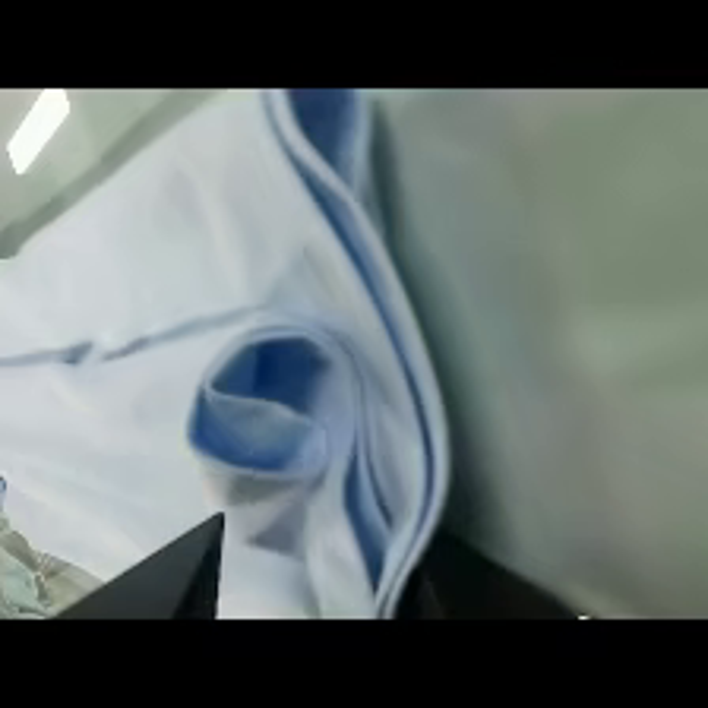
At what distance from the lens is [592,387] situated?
0.406 feet

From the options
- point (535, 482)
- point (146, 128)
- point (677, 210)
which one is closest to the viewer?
point (677, 210)

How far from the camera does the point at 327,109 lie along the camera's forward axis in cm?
14.4

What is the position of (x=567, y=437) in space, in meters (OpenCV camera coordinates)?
(0.047, 0.008, 0.132)

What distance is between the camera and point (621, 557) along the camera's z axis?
0.434 ft

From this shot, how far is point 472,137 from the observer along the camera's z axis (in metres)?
0.124

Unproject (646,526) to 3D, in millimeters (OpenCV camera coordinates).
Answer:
(59, 23, 126)

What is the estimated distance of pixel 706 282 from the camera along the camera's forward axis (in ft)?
0.340

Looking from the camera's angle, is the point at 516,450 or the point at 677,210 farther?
the point at 516,450

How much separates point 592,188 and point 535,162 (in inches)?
0.42

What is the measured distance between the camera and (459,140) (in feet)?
0.412

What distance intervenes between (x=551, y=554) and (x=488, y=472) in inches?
0.80

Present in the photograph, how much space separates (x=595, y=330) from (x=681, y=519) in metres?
0.034

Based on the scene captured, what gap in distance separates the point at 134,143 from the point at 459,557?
0.146m

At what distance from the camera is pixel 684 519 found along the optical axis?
120 millimetres

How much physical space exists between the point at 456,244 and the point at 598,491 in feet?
0.170

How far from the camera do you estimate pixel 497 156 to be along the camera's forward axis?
12.1 centimetres

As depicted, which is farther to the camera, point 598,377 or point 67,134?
point 67,134

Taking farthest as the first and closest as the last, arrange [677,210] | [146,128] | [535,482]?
[146,128] → [535,482] → [677,210]

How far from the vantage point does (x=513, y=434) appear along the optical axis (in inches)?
5.57

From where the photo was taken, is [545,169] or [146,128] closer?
[545,169]

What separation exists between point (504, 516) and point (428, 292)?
0.163 ft

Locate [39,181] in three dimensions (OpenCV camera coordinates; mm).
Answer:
(-101, -80, 274)
